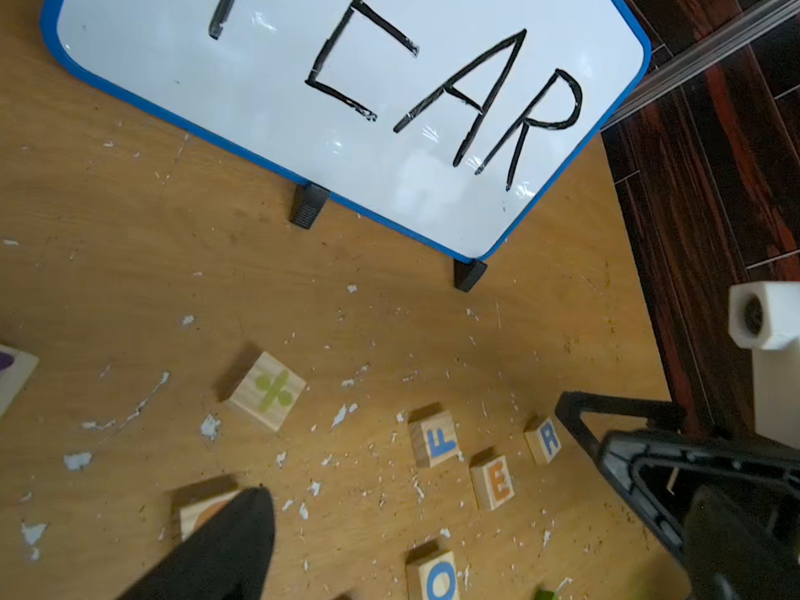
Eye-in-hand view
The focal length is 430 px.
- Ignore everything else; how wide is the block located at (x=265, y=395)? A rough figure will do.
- Close to 3 centimeters.
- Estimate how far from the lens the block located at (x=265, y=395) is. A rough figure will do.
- Around 24 centimeters.
